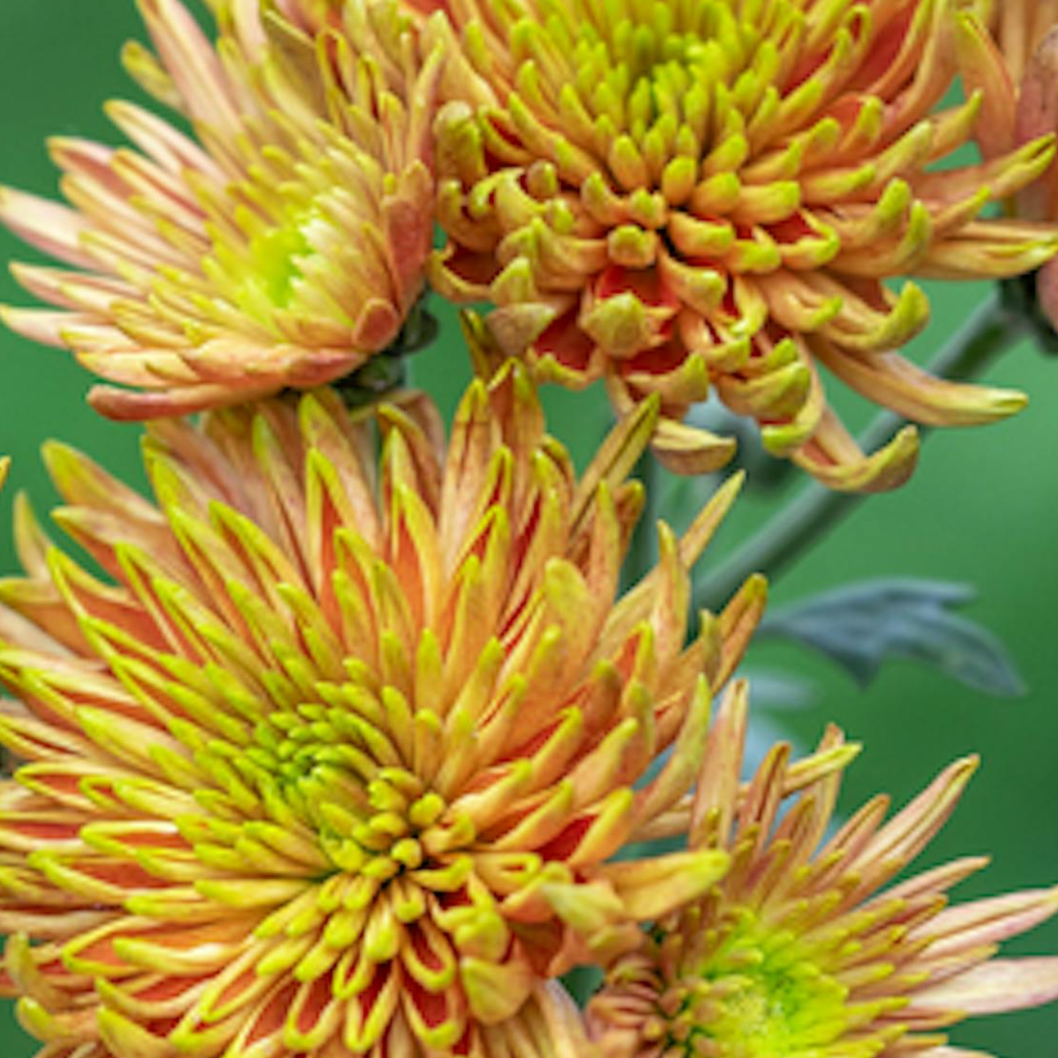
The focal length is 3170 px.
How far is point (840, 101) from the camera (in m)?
0.232
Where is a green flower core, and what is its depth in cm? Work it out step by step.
Position in the image: (766, 1009)
Edges: (678, 975), (869, 1053)
Size in the image = √((869 - 678)² + (1053 - 975)²) = 206 px
True size ≈ 1.4 cm
Depth = focal length × true size / size in the image = 3170 × 1.4 / 206 = 21.5 cm
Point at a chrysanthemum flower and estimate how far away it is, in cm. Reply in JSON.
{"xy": [326, 795], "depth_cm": 22.0}
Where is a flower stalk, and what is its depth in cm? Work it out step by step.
Position in the image: (879, 429)
Edges: (703, 605), (1024, 283)
Size in the image = √((1024 - 703)² + (605 - 283)²) = 455 px
True size ≈ 3.8 cm
Depth = focal length × true size / size in the image = 3170 × 3.8 / 455 = 26.5 cm
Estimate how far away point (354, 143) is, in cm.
23.1
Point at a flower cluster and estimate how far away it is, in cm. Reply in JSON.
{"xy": [452, 601], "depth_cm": 21.9}
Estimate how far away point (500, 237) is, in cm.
22.7
